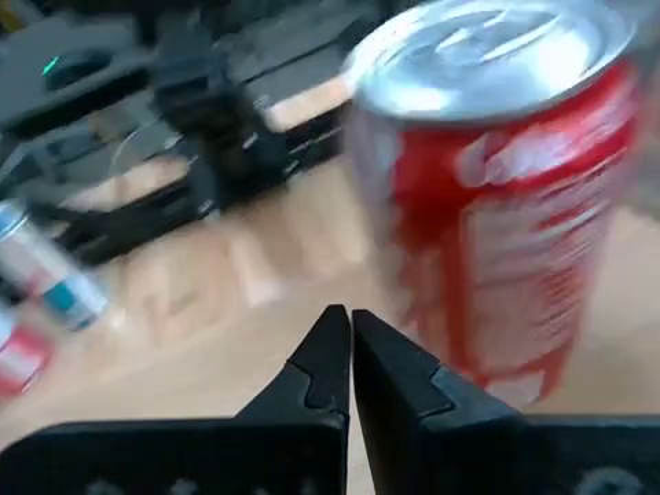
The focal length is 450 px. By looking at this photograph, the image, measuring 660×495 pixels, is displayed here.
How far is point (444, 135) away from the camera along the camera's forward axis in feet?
0.28

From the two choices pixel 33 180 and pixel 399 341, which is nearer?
pixel 399 341

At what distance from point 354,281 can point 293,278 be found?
213 mm

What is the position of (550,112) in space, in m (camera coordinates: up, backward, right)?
(0.025, -0.081, 0.040)

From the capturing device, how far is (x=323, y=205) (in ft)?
1.59

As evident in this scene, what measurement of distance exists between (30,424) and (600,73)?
0.26 meters

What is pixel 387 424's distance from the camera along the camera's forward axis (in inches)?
2.90

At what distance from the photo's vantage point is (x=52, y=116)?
766 mm

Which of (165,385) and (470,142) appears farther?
(165,385)

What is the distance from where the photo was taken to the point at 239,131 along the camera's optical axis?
0.48 m

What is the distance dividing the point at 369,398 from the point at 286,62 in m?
2.81

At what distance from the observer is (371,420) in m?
0.08

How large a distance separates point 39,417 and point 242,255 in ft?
0.89

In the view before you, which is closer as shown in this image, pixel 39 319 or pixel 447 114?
pixel 447 114

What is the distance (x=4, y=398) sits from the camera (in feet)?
1.32

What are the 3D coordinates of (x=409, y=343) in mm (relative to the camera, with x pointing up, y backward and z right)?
(-18, -84, 15)

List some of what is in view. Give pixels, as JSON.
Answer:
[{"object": "red can", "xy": [501, 179]}]

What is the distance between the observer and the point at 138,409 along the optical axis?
0.20 metres
